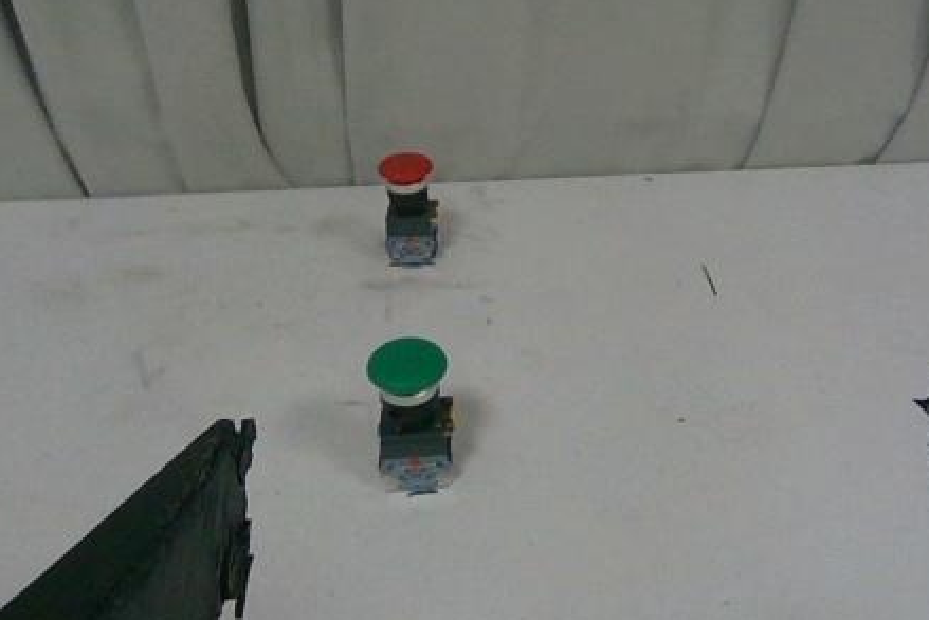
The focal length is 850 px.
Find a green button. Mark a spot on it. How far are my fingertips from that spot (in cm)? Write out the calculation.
Where the fingertips would meet: at (554, 423), depth: about 10.0 cm
Green button: at (405, 367), depth: about 39.5 cm
Ahead = object depth - fingertip depth = 39.5 - 10.0 = 29.5 cm
Right of the fingertips: about -4.7 cm
Down from the fingertips: about 3.9 cm
Distance = sqrt(ahead^2 + right^2 + down^2) = sqrt(29.5^2 + (-4.7)^2 + 3.9^2) = 30.1 cm
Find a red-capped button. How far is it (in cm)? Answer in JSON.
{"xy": [405, 170], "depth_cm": 57.5}
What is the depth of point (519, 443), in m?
0.45
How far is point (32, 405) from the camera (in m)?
0.49
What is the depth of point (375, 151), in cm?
68.8
